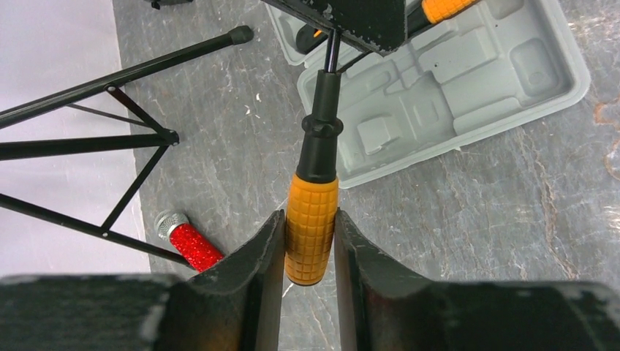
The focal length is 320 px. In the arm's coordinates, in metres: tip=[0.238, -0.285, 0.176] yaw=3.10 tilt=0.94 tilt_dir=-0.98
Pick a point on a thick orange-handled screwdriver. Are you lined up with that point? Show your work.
Thick orange-handled screwdriver: pixel (313, 197)
Where the gripper would land if it went straight down: (429, 172)
Error right in the image: about 0.014 m (measured parallel to the ground, though from here the point appears left of the landing spot)
Error up in the image: about 0.014 m (measured parallel to the ground, though from here the point appears below the landing spot)
Image right, in the arm's axes = (cos(yaw), sin(yaw)) = (cos(3.10), sin(3.10)) = (-0.999, 0.042)
Image up, in the arm's axes = (-sin(yaw), cos(yaw)) = (-0.042, -0.999)
Move = error right * image right + error up * image up = 0.014 * (-0.999, 0.042) + 0.014 * (-0.042, -0.999) = (-0.015, -0.013) m
New position = tip + move = (0.238, -0.285) + (-0.015, -0.013) = (0.223, -0.298) m
Length of the move = sqrt((-0.015)^2 + (-0.013)^2) = 0.01985 m
Lined up (within 0.02 m)? 0.01985 < 0.02, so yes
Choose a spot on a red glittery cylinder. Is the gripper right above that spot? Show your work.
Red glittery cylinder: pixel (199, 251)
Where the gripper would land if it went straight down: (429, 172)
Error right in the image: about -0.309 m
Error up in the image: about -0.140 m
Image right, in the arm's axes = (cos(yaw), sin(yaw)) = (cos(3.10), sin(3.10)) = (-0.999, 0.042)
Image up, in the arm's axes = (-sin(yaw), cos(yaw)) = (-0.042, -0.999)
Move = error right * image right + error up * image up = -0.309 * (-0.999, 0.042) + (-0.140) * (-0.042, -0.999) = (0.315, 0.127) m
New position = tip + move = (0.238, -0.285) + (0.315, 0.127) = (0.553, -0.158) m
Length of the move = sqrt(0.315^2 + 0.127^2) = 0.340 m
Lined up (within 0.02 m)? 0.340 >= 0.02, so no
